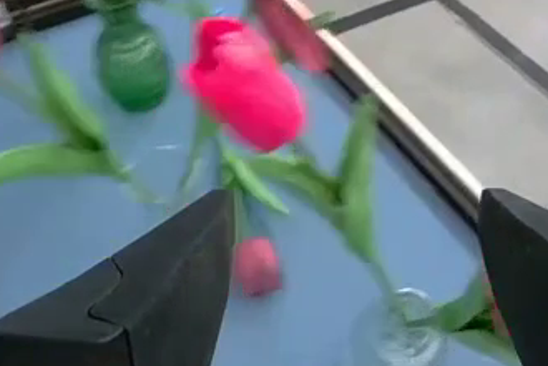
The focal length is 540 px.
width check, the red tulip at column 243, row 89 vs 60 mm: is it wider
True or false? false
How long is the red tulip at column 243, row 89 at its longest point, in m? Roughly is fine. About 0.05 m, I think.
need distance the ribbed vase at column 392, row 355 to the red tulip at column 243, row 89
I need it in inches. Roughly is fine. I'd say 9 in.
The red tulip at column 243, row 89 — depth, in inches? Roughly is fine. 6 in.
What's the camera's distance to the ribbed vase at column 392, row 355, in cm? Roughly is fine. Roughly 32 cm.
